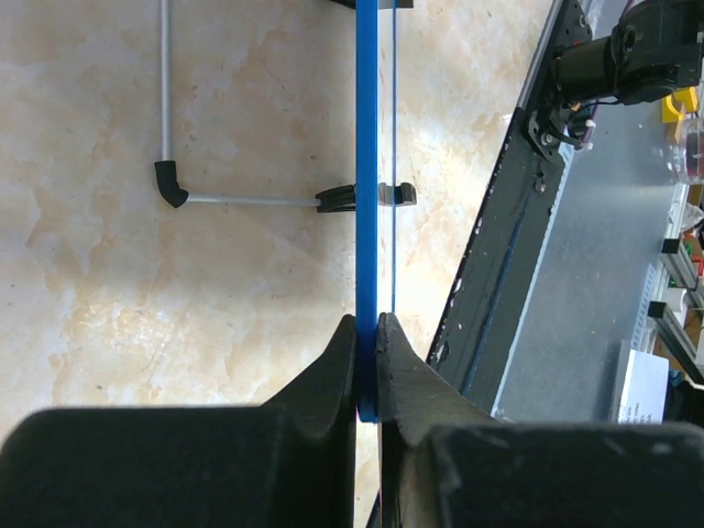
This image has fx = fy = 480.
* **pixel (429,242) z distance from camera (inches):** 16.4
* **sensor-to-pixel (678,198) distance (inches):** 34.8
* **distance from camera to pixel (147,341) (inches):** 10.4
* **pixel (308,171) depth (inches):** 12.8
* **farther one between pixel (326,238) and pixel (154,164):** pixel (326,238)
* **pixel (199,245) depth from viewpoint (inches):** 11.0
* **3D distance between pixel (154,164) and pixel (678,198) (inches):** 38.1
